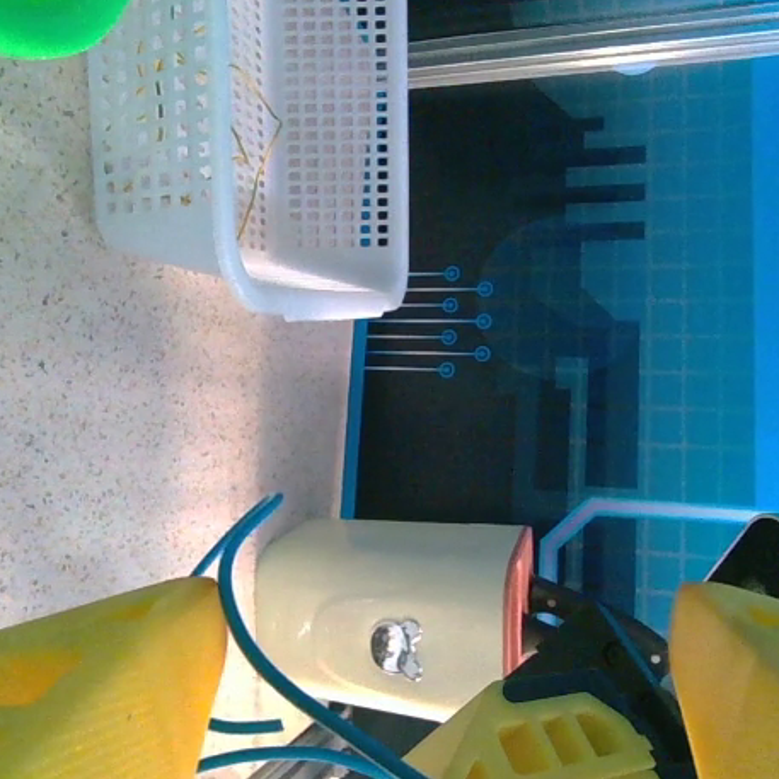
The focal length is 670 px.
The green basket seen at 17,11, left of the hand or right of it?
Left, I think.
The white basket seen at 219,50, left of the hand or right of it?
Left, I think.
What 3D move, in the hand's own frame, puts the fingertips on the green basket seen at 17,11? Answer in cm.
Using the gripper's own axes, the move from the fingertips to the green basket seen at 17,11 is 13.1 centimetres left, 8.0 centimetres up and 15.6 centimetres forward.
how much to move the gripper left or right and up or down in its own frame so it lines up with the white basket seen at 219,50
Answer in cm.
Move the gripper 9.7 centimetres left and 6.8 centimetres up.
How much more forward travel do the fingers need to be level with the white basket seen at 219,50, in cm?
The white basket seen at 219,50 is 24.0 centimetres ahead.
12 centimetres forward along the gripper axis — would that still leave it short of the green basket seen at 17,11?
yes
